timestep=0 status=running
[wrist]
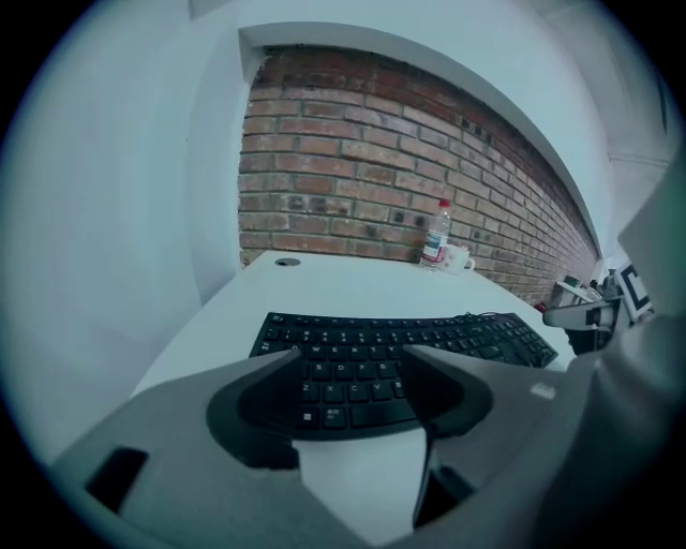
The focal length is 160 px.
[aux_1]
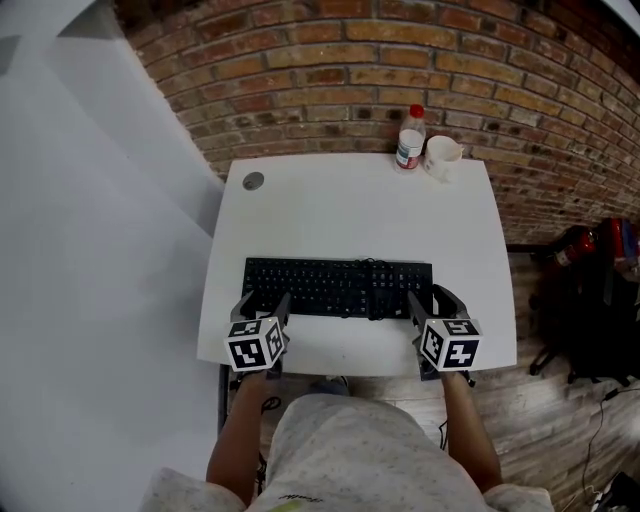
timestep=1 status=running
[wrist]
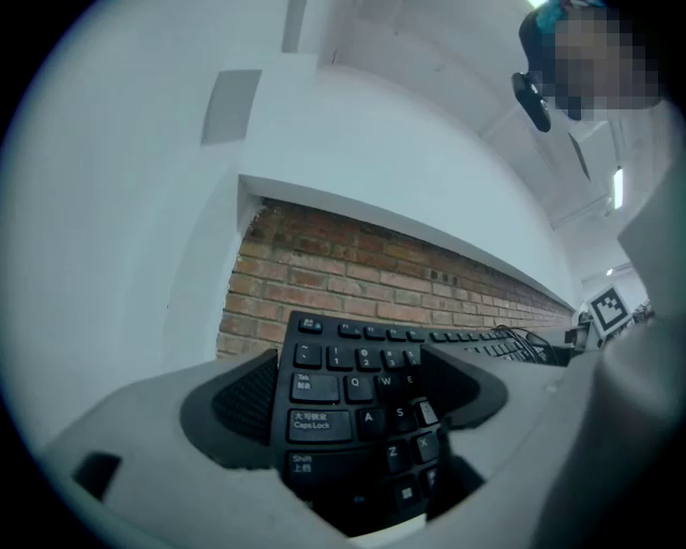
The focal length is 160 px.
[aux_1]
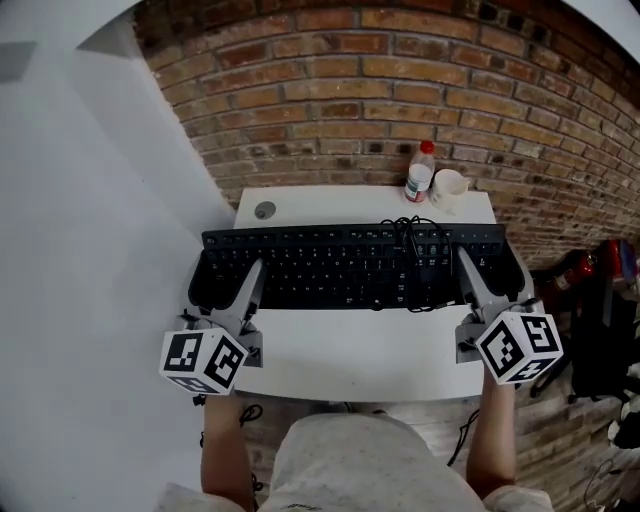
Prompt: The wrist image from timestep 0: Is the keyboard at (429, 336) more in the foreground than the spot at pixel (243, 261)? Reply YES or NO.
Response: YES

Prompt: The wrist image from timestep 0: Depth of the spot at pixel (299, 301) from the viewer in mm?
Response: The spot at pixel (299, 301) is at a depth of 256 mm.

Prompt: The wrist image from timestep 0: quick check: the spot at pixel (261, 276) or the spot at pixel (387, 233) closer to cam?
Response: When the spot at pixel (261, 276) and the spot at pixel (387, 233) are compared by distance to the camera, the closer is the spot at pixel (261, 276).

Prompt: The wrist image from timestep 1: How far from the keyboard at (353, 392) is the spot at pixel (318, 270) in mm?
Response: The segment joining the spot at pixel (318, 270) and the keyboard at (353, 392) has a length of 443 mm.

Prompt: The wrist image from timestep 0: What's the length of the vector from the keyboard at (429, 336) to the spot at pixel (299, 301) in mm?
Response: From the keyboard at (429, 336) to the spot at pixel (299, 301) it is 195 mm.

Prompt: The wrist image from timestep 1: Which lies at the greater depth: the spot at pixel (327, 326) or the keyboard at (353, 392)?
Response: Looking at the spot at pixel (327, 326) and the keyboard at (353, 392), the one further back is the spot at pixel (327, 326).

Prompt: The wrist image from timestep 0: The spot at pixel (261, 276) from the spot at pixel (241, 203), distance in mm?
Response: A string stretched from the spot at pixel (261, 276) to the spot at pixel (241, 203) would measure 273 mm.

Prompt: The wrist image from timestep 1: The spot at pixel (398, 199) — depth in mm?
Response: Relative to the camera, the spot at pixel (398, 199) sits at a depth of 466 mm.

